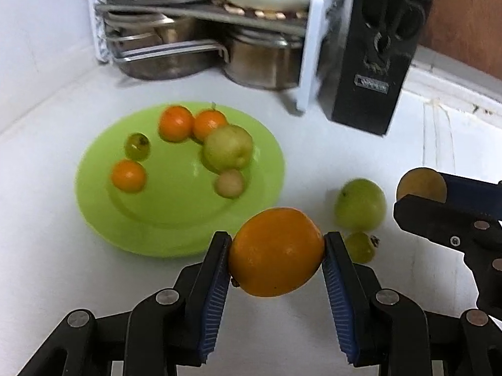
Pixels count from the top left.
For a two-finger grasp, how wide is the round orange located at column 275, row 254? Somewhere near 0.036 m.
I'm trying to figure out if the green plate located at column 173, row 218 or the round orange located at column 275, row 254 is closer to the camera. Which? The round orange, by the look of it.
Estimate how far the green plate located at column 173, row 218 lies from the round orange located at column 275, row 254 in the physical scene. Around 0.192 m.
